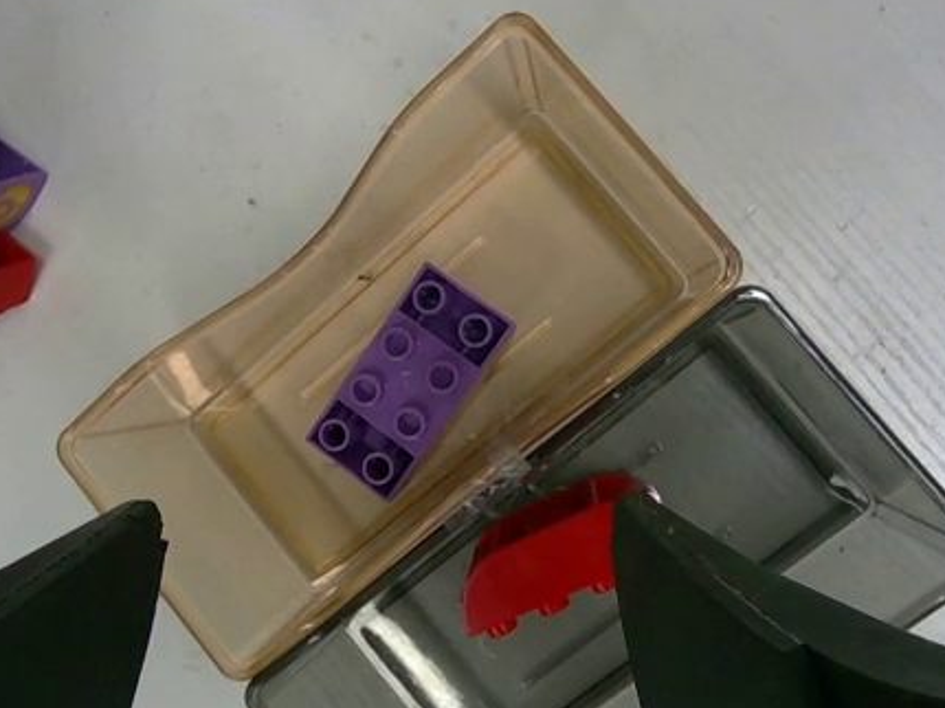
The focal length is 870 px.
The answer for where the red arched lego located at (546, 552) is vertically in the image relative to the purple lego located at (414, 377) is down.
Keeping the gripper fixed, to line up with it the red arched lego located at (546, 552) would have to be pushed in this view to the left.
